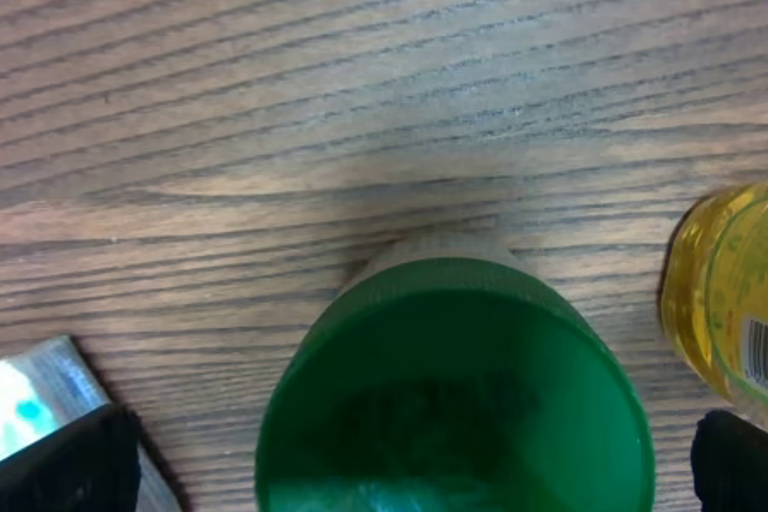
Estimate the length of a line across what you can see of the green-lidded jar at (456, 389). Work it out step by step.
Real span: about 5.2 cm
Edges: (277, 389), (631, 389)
Apparent span = 631 - 277 = 354 px
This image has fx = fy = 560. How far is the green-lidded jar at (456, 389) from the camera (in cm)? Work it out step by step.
Depth = focal length * real span / apparent span = 560 * 5.2 / 354 = 8.2 cm
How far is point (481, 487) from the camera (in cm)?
8.2
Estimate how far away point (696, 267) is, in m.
0.153
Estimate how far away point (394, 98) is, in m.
0.167
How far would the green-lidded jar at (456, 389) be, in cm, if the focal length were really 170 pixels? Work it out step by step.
Depth = focal length * real span / apparent span = 170 * 5.2 / 354 = 2.5 cm
